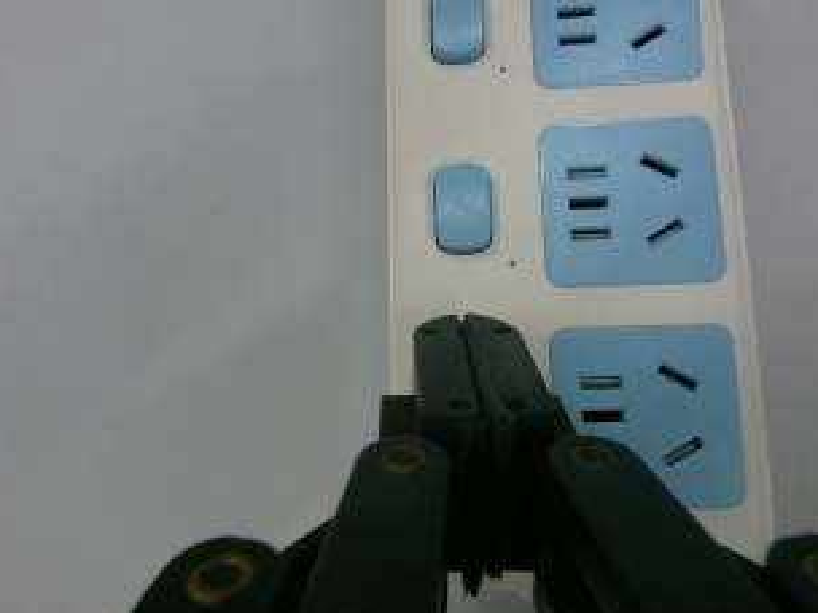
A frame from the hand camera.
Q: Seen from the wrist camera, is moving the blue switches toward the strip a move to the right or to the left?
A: right
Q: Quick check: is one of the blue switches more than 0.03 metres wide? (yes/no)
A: no
